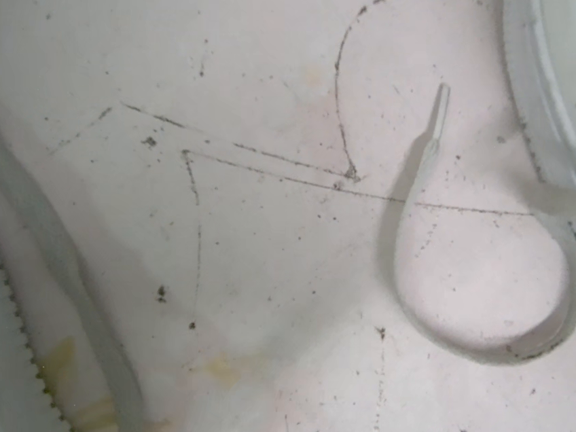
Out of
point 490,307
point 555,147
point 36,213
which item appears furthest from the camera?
point 36,213

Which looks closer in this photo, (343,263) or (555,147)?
(555,147)

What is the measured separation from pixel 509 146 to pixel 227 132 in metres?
0.10

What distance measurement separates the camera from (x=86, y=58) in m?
0.17

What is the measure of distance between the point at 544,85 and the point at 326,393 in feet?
0.38

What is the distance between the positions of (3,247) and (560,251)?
0.18 m

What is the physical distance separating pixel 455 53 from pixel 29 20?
0.14 m

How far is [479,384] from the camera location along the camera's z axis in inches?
5.91

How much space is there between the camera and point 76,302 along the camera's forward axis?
168 mm

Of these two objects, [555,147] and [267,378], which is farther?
[267,378]

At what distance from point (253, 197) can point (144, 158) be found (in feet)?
0.12

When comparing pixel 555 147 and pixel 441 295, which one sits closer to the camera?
pixel 555 147

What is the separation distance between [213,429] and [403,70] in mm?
129

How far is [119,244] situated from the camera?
167 millimetres

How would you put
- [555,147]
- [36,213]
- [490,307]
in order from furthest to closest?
[36,213], [490,307], [555,147]

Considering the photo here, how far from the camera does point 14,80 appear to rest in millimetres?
170

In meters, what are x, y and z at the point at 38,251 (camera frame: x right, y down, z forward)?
(-0.074, 0.010, 0.169)

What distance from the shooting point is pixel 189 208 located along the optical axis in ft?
0.54

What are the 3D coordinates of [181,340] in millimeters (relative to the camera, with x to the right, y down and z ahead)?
(-32, 38, 165)

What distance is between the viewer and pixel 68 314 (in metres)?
0.17

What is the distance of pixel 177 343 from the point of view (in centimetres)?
16.5

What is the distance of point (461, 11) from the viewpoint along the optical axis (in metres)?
0.15

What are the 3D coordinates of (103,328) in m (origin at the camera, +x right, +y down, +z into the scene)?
(-0.056, 0.034, 0.167)
